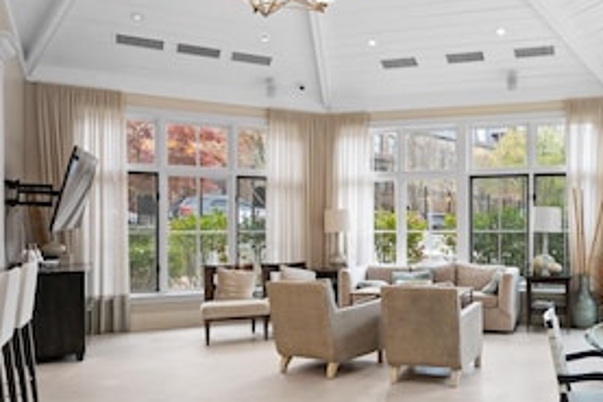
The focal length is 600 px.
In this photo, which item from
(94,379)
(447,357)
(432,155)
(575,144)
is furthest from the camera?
(432,155)

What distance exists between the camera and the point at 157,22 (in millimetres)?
7513

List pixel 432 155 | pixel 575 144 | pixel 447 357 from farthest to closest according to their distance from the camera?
pixel 432 155 → pixel 575 144 → pixel 447 357

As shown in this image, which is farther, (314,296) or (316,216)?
(316,216)

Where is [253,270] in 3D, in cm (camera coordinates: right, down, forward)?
(-52, 88, 776)

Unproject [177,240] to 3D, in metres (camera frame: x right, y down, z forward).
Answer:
(-1.50, 0.53, 8.37)

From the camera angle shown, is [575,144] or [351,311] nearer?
[351,311]

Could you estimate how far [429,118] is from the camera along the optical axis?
8.18m

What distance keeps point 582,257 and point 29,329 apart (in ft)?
18.9

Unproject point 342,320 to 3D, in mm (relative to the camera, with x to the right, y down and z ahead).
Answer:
(379, 1027, 5140)

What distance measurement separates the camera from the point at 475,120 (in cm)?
791

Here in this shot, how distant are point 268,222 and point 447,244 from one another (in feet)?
8.10

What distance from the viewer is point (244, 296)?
7538mm

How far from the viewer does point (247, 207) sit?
28.4 ft

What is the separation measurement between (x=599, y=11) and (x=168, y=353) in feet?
18.5

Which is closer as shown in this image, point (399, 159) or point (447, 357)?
point (447, 357)

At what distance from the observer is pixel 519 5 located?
6.32m

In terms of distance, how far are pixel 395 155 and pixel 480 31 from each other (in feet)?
7.51

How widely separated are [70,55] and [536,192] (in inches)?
231

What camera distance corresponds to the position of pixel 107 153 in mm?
7961

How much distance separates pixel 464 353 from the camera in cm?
467

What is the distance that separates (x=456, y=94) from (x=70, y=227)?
488 cm

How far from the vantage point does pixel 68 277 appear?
20.5 ft
